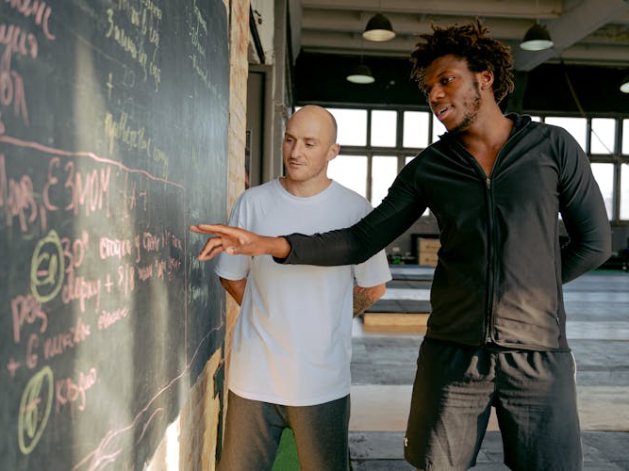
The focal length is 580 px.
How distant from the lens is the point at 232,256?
1.80 m

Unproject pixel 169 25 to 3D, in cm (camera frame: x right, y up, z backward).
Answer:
(-34, 49, -136)

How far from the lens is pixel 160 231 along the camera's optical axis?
1337mm

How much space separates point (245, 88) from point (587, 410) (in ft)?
9.55

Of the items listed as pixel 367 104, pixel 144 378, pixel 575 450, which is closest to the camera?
pixel 144 378

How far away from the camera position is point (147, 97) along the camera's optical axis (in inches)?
47.3

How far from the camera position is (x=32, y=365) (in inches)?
29.0

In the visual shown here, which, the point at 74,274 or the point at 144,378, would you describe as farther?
the point at 144,378

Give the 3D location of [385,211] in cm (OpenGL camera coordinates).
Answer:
(21, 7, -170)

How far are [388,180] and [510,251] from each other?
12.5m

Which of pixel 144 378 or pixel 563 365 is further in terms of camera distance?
pixel 563 365

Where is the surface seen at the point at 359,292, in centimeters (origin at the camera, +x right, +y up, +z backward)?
(16, -20, -203)

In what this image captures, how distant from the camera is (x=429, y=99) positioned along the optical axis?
5.37ft

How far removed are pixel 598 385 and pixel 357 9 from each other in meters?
7.73

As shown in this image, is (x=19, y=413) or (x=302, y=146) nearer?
(x=19, y=413)

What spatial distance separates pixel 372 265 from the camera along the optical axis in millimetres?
1869

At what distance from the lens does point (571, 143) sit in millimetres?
1521

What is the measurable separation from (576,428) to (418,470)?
1.40 feet

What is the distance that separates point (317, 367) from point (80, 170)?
989mm

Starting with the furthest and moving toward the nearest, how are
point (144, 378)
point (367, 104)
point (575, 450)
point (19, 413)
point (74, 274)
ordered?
point (367, 104), point (575, 450), point (144, 378), point (74, 274), point (19, 413)

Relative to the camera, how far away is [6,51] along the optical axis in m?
0.65

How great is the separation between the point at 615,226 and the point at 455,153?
14.3m

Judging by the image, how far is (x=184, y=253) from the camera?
1.58m
